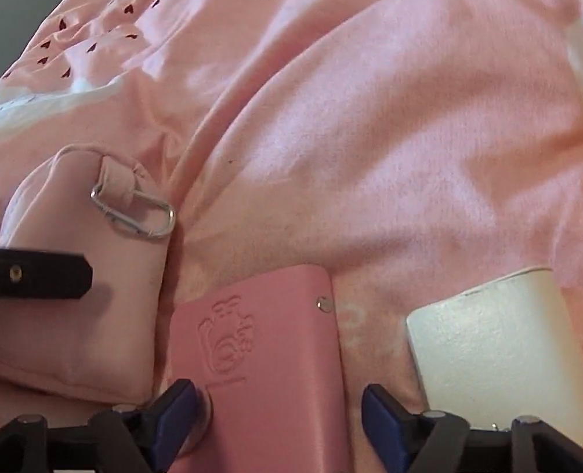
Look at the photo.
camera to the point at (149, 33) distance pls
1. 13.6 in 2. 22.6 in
1.
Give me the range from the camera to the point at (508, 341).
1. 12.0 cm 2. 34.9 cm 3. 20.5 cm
1.
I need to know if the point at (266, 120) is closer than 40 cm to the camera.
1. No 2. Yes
2.
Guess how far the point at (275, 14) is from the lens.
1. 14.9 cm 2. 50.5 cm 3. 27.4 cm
3.
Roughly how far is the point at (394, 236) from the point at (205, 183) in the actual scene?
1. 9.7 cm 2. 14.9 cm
1.
